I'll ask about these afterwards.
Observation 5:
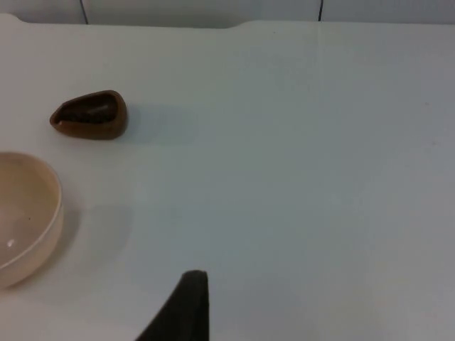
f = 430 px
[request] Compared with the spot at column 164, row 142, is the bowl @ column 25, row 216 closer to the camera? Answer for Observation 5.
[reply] Yes
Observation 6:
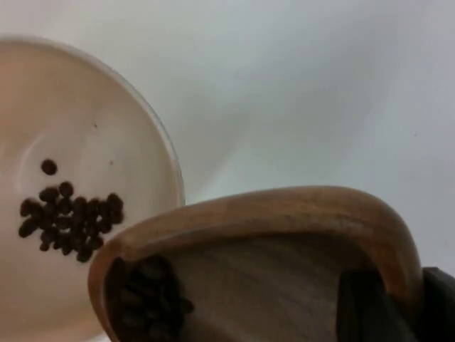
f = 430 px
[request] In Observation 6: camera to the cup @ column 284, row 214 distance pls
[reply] The distance between the lens and the cup @ column 284, row 214 is 4.3 inches.
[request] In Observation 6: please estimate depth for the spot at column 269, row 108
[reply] The distance between the lens and the spot at column 269, row 108 is 12.7 inches.
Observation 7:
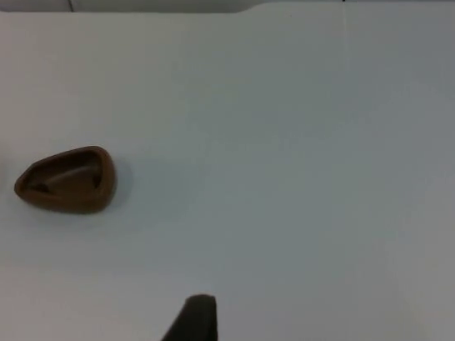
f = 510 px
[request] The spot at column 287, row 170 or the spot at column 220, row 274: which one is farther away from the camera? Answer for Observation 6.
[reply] Comparing how far the spot at column 287, row 170 and the spot at column 220, row 274 are from the camera, the farther is the spot at column 287, row 170.
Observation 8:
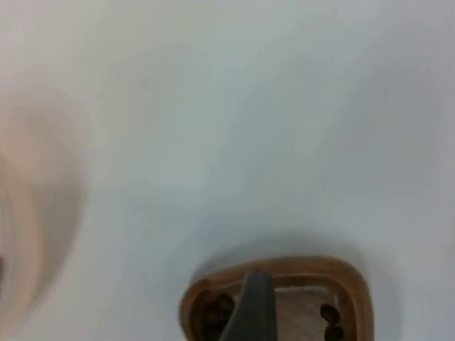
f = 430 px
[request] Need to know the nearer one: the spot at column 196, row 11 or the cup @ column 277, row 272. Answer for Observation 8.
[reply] Of the spot at column 196, row 11 and the cup @ column 277, row 272, the camera is closer to the cup @ column 277, row 272.
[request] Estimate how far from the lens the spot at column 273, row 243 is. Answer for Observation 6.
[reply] Seen from the camera, the spot at column 273, row 243 lies at a depth of 4.9 inches.
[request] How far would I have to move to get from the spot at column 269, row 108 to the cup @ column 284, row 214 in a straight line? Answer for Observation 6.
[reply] The direct distance between the spot at column 269, row 108 and the cup @ column 284, row 214 works out to 8.8 inches.
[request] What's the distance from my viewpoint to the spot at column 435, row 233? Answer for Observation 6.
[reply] The distance between the lens and the spot at column 435, row 233 is 12.0 inches.
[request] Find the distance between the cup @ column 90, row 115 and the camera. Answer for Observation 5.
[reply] The distance from the camera to the cup @ column 90, row 115 is 21.7 inches.
